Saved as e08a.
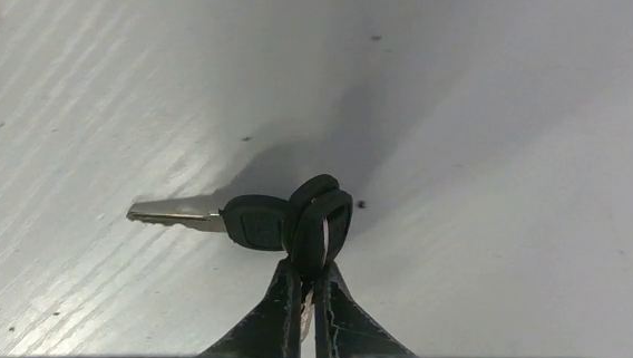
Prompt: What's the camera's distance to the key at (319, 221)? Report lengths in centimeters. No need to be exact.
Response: 13cm

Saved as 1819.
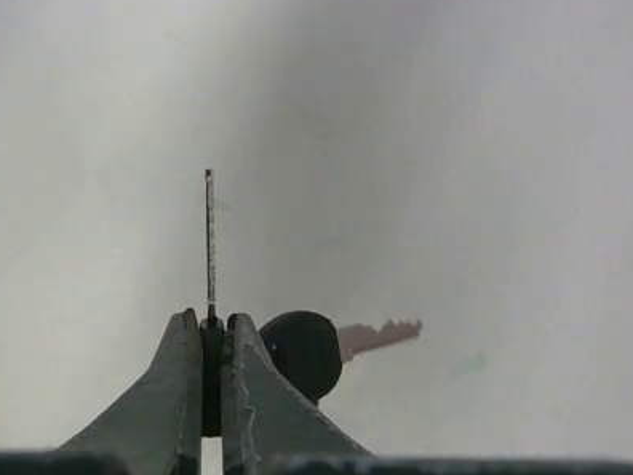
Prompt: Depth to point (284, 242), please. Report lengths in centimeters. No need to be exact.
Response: 32cm

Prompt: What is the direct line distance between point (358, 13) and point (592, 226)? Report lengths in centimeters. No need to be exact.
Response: 14cm

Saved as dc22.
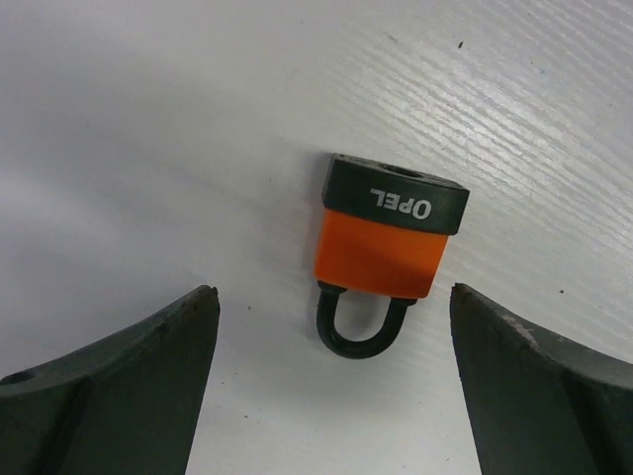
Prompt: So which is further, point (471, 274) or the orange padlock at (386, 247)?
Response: Point (471, 274)

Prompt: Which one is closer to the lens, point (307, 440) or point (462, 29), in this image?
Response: Point (462, 29)

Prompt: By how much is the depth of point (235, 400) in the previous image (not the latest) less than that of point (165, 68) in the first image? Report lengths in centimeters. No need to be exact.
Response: 4cm

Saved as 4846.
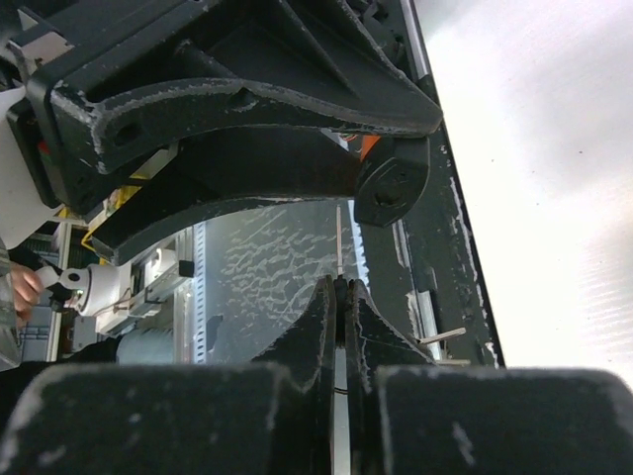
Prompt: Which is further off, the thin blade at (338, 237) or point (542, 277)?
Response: The thin blade at (338, 237)

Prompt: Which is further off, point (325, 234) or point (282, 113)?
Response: Point (325, 234)

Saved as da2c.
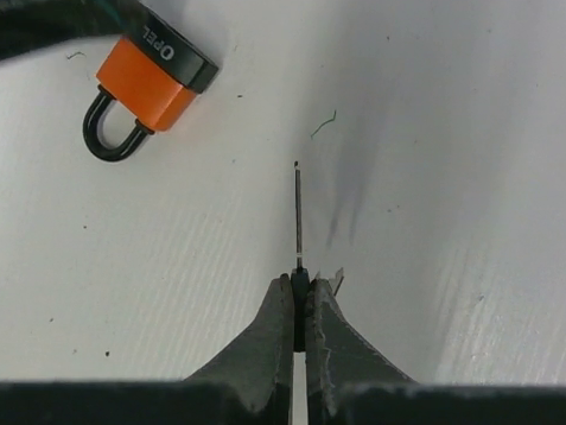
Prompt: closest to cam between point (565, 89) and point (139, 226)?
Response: Point (565, 89)

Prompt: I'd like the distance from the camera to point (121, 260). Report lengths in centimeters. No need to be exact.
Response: 26cm

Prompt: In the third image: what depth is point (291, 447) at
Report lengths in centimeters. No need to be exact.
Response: 18cm

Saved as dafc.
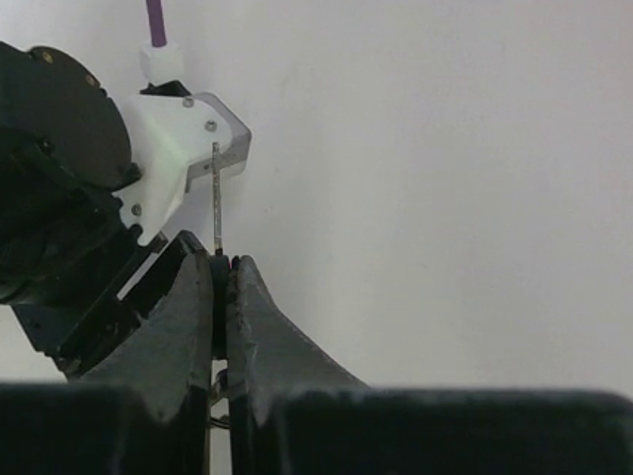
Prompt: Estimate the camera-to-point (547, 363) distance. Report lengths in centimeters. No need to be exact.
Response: 44cm

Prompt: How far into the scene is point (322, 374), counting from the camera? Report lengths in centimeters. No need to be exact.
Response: 8cm

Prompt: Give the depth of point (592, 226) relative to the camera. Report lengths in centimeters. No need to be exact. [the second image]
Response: 32cm

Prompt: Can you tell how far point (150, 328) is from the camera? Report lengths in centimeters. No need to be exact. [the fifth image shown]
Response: 26cm

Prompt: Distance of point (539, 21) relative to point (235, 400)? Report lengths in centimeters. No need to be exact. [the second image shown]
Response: 28cm

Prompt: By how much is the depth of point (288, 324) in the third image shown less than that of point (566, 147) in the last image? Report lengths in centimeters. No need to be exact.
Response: 33cm

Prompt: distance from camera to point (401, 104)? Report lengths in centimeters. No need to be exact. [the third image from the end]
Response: 15cm

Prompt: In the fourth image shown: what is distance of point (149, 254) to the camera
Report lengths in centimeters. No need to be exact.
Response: 92cm

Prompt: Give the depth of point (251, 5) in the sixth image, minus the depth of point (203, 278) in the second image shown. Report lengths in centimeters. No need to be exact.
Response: 20cm

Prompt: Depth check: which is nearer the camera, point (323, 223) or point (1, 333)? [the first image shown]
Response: Point (323, 223)

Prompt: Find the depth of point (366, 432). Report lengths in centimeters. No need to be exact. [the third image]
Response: 18cm

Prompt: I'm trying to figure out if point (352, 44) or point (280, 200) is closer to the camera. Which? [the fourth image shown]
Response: Point (352, 44)

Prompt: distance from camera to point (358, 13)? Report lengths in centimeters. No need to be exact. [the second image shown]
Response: 33cm

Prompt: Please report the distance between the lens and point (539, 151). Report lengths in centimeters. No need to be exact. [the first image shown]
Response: 15cm

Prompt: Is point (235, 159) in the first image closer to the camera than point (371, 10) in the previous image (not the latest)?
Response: Yes

